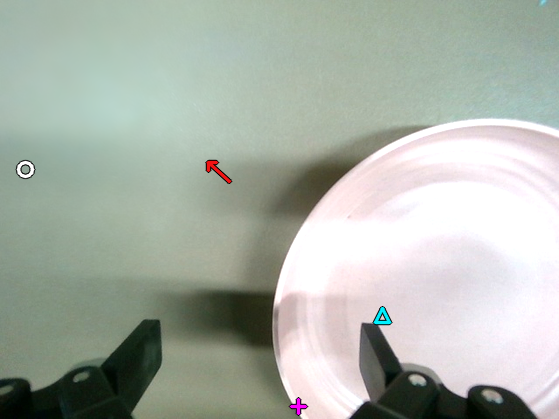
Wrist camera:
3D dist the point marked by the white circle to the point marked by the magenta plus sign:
18.8cm.
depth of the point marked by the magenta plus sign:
17.5cm.
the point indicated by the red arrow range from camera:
17.6cm.
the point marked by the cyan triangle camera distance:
19.3cm.
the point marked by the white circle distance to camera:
17.4cm.
